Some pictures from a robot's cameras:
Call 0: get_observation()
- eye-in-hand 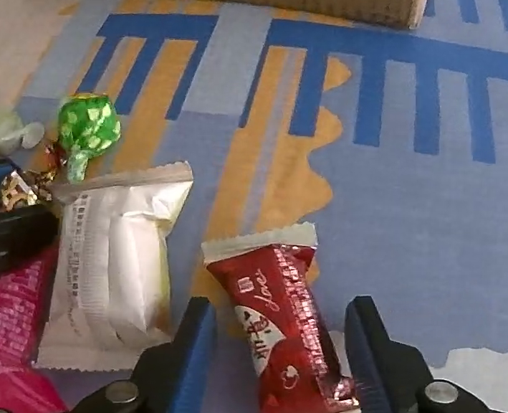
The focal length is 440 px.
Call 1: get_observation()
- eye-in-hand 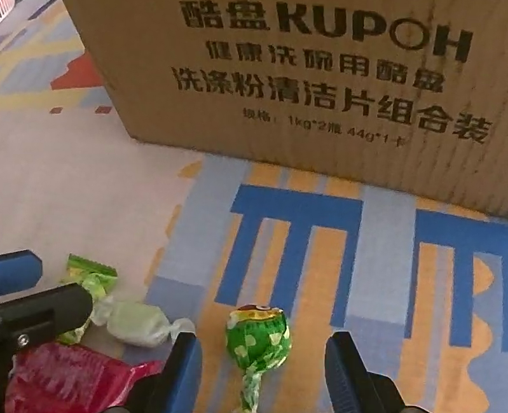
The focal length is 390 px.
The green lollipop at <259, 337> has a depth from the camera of 125mm.
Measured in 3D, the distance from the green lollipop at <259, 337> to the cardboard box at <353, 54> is 100mm.
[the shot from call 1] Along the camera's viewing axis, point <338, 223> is 172mm out.
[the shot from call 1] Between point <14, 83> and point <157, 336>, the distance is 318mm.
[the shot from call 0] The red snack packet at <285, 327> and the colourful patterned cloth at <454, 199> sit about 74mm from each other.
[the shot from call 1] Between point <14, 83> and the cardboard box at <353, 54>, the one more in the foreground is the cardboard box at <353, 54>.
